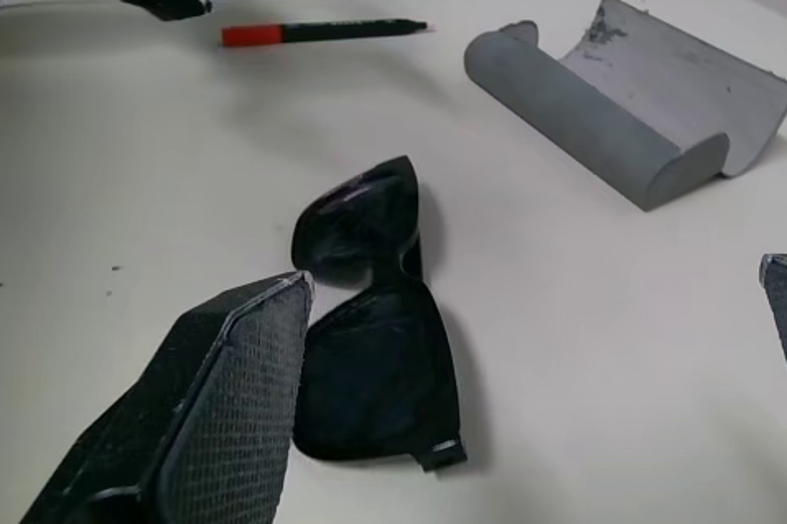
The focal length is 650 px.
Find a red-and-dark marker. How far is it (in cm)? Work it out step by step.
Position in the image: (318, 28)
Endpoints: (221, 37), (425, 28)
Size in the image = sqrt((425 - 221)^2 + (37 - 28)^2) = 204 px
Physical size: about 13.1 cm
Distance = focal length * physical size / size in the image = 650 * 13.1 / 204 = 41.7 cm
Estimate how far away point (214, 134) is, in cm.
31.5
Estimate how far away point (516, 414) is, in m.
0.211
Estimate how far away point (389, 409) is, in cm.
18.9
